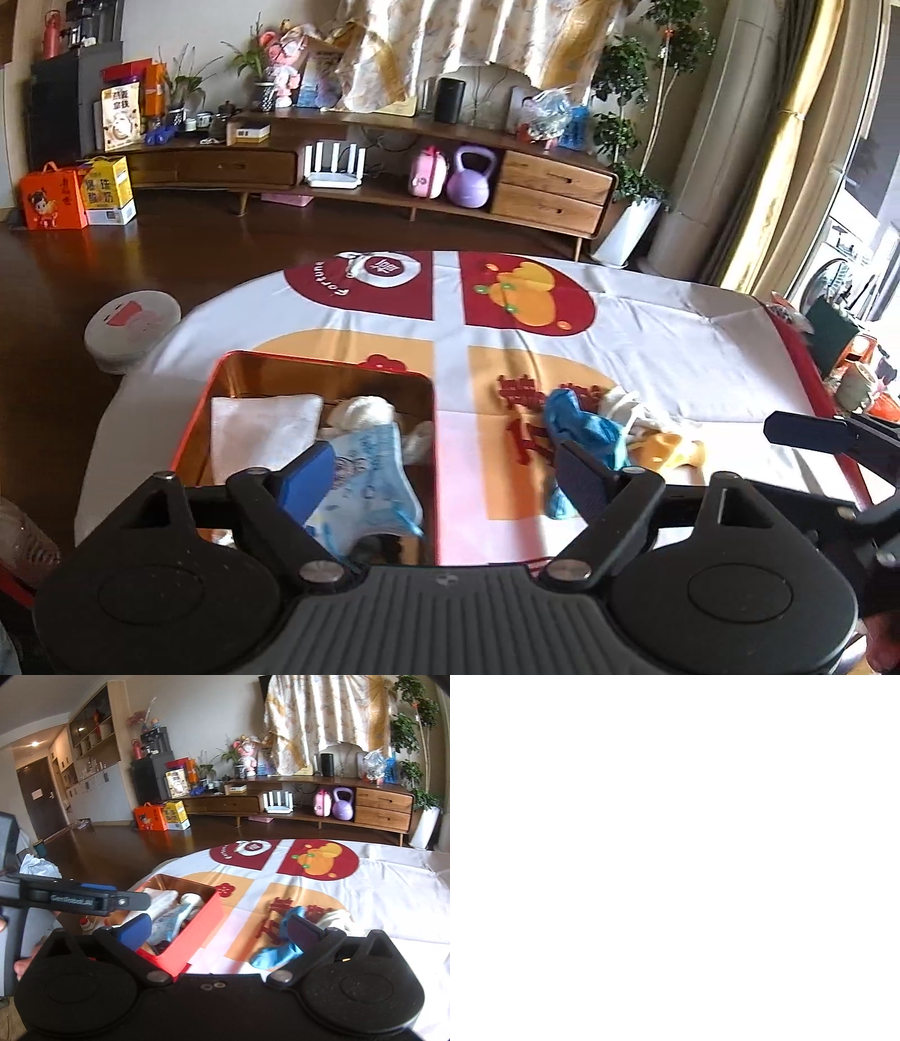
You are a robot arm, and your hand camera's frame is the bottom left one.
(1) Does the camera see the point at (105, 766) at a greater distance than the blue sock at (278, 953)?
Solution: yes
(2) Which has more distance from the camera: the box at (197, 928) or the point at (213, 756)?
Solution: point at (213, 756)
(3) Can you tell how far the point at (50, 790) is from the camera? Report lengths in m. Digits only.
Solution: 3.646
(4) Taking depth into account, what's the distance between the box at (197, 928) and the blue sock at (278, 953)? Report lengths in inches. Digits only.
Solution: 5.6
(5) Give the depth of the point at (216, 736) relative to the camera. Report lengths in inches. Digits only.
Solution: 75.8
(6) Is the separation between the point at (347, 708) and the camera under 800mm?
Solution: no
